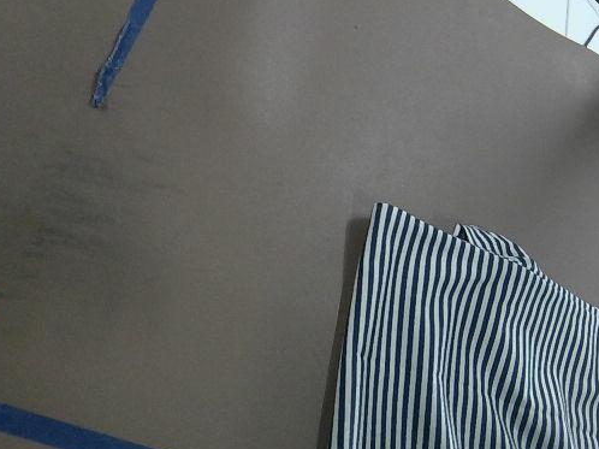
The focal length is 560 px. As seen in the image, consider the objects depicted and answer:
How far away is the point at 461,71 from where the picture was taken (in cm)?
40.6

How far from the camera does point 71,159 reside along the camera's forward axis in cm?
27.0

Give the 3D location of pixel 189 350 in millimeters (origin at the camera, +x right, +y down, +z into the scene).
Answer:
(-52, 60, 265)

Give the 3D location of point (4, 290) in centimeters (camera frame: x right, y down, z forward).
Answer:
(-12.5, 2.8, 24.1)

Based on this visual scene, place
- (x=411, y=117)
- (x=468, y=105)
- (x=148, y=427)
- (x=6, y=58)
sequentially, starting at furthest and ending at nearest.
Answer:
(x=468, y=105) > (x=411, y=117) > (x=6, y=58) > (x=148, y=427)

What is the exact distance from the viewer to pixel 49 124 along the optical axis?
0.890 ft

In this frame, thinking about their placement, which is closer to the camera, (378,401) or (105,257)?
(105,257)

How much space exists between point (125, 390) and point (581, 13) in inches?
27.98

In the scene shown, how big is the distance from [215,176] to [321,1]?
0.15 meters

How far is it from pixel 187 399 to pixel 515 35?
1.225ft

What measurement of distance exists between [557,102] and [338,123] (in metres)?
0.21

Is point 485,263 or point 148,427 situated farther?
point 485,263

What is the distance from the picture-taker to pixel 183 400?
0.26 m

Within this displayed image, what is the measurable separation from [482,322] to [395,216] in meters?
0.09

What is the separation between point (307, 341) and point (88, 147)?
14.6 cm

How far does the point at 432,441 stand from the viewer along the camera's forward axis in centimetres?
29.8

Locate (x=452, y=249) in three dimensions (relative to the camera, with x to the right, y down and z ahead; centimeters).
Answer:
(9.5, 1.6, 34.3)

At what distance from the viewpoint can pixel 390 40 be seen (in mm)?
385

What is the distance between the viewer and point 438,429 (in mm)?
302

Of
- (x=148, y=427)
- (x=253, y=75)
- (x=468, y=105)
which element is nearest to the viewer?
(x=148, y=427)

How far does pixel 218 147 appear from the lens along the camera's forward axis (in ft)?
1.00

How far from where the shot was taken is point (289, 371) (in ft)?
0.93

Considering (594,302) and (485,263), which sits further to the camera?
(594,302)
